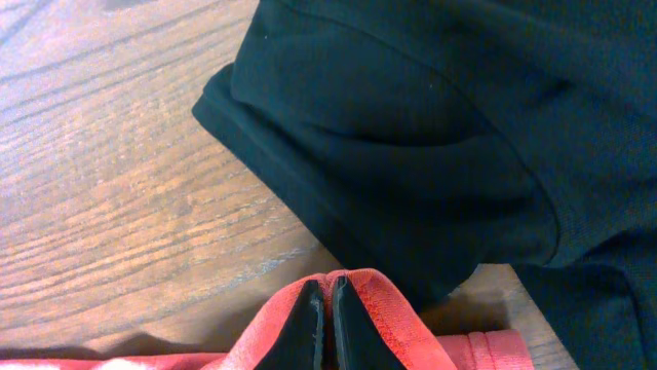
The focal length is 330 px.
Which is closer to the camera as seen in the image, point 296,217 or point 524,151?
point 524,151

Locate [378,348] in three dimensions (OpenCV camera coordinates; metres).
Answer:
(0.009, 0.029, 0.058)

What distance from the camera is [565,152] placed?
4.92 inches

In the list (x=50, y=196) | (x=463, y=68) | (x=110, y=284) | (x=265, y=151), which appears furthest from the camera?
(x=50, y=196)

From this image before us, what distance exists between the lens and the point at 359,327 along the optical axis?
0.215ft

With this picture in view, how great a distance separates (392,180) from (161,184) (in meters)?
0.131

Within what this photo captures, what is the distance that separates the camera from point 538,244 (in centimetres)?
11.8

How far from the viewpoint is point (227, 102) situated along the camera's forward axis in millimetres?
170

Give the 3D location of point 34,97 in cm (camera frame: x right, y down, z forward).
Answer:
(-19.9, -5.9, 22.6)

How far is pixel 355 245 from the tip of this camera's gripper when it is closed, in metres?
0.051

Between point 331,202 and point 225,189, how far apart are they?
64mm

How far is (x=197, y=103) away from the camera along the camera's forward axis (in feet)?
0.586

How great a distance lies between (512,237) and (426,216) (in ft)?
0.103

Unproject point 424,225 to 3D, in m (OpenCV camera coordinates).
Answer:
(0.040, 0.017, 0.134)

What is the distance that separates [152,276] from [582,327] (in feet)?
0.648

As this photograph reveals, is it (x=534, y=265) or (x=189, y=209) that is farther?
(x=189, y=209)

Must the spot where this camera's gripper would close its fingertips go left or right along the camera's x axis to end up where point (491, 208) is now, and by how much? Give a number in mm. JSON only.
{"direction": "right", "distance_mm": 63}

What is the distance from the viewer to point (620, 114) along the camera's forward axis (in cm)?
12.3

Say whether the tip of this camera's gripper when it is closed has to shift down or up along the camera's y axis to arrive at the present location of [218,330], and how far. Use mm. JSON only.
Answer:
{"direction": "down", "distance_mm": 39}

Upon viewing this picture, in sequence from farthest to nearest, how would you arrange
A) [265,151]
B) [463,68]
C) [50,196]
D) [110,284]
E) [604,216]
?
[50,196], [110,284], [265,151], [463,68], [604,216]

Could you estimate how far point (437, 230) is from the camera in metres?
0.132

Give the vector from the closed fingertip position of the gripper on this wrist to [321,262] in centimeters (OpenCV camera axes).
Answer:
(-0.2, 0.3, 6.5)

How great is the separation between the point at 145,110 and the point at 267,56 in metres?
0.090

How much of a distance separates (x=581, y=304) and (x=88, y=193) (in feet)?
0.830

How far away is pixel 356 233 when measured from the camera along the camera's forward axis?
0.468ft

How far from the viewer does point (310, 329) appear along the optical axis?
6.6 centimetres

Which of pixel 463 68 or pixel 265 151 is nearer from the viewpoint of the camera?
pixel 463 68
